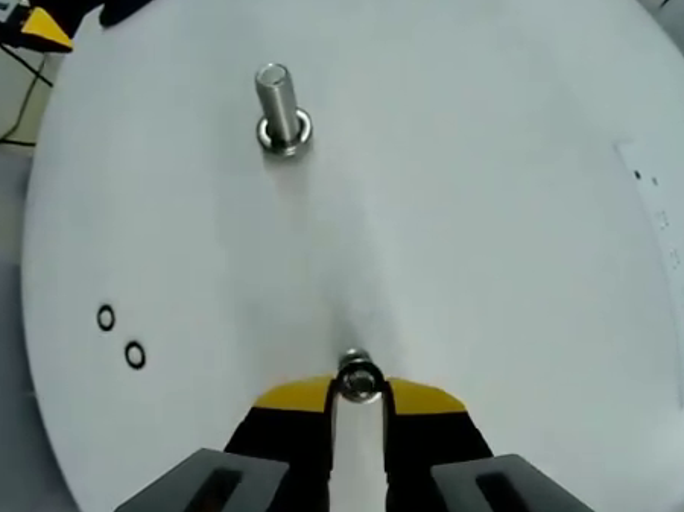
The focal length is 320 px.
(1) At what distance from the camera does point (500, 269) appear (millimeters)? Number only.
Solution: 187
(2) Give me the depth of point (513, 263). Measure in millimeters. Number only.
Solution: 187
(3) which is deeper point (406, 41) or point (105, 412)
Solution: point (406, 41)
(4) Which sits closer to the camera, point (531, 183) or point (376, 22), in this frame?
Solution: point (531, 183)
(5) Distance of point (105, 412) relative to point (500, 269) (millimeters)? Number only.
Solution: 287
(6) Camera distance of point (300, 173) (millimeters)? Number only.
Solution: 200
